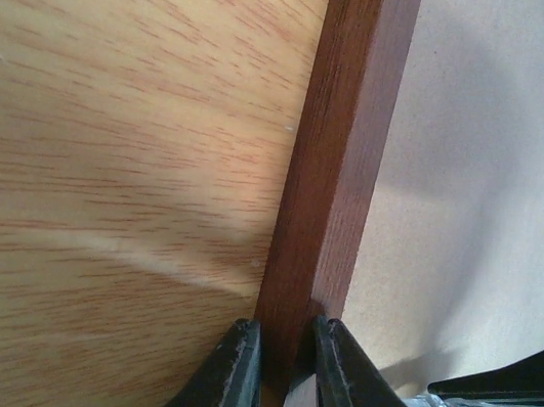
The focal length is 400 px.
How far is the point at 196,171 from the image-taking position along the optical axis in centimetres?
8.0

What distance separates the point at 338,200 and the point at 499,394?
0.109m

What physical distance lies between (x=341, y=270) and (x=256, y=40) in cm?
5.5

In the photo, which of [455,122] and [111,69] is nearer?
[111,69]

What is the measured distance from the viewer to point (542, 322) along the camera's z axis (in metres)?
0.330

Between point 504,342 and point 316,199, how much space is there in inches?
9.43

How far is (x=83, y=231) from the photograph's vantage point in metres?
0.067

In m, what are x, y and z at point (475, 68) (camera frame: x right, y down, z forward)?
(0.076, -0.050, 0.145)

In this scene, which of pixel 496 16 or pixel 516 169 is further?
pixel 516 169

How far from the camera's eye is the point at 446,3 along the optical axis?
0.121m

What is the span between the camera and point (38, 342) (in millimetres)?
66

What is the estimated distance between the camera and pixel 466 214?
0.167m

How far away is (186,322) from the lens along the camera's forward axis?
0.283 ft

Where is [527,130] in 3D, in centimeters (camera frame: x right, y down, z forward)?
(13.1, -3.8, 20.0)

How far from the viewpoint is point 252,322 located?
0.091m

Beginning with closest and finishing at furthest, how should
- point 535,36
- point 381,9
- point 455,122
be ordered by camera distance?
point 381,9
point 455,122
point 535,36

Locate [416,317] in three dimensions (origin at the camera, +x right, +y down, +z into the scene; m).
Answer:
(0.057, 0.045, 0.155)

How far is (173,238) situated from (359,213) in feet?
0.142

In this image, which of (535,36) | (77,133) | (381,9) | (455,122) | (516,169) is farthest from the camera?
(516,169)

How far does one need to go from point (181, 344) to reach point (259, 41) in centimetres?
6.6

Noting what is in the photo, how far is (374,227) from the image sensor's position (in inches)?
4.71

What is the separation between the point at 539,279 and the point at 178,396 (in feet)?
1.027

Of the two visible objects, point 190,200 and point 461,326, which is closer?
point 190,200
